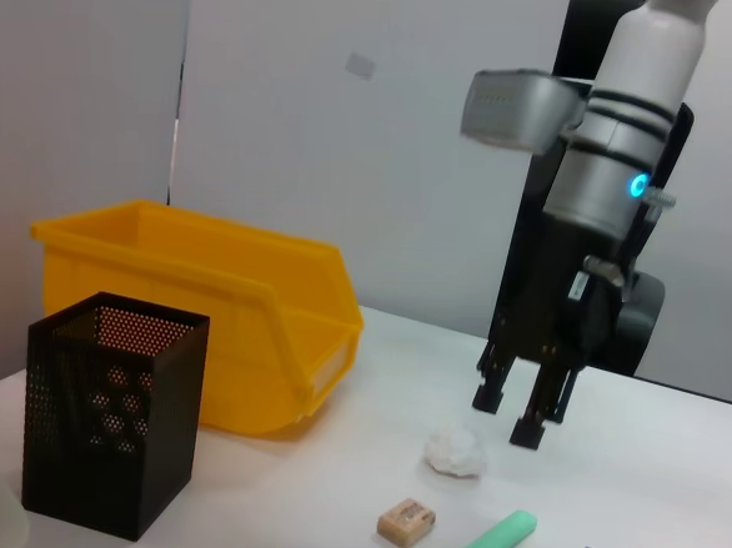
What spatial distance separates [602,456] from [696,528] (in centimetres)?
9.5

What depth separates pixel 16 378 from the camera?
565 mm

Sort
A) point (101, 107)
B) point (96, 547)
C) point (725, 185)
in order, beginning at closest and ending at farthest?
point (96, 547)
point (101, 107)
point (725, 185)

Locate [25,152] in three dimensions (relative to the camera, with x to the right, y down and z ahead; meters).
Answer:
(-0.271, -0.097, 0.616)

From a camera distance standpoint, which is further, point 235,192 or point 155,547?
point 235,192

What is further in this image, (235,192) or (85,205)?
(235,192)

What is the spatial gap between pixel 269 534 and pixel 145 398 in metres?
0.114

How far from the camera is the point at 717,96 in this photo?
1.842 m

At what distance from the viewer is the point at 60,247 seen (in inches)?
20.64

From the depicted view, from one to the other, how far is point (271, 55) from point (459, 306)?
348 mm

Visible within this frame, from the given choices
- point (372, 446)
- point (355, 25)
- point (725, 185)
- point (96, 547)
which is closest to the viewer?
point (96, 547)

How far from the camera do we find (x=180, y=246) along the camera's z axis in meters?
0.639

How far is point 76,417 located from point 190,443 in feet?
0.263

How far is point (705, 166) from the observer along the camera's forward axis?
189.3 cm

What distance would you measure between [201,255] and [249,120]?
0.877 ft

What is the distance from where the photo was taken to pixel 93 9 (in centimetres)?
66.0

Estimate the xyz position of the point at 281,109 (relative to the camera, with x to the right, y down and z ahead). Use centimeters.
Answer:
(-9.3, -18.2, 84.5)

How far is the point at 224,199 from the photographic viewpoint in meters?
0.883

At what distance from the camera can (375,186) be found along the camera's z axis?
853 mm

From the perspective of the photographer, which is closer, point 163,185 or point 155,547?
point 155,547

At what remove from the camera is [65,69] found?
0.641 meters

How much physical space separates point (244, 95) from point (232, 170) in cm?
8.5

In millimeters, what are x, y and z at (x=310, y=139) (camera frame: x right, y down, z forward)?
(-62, -150, 849)
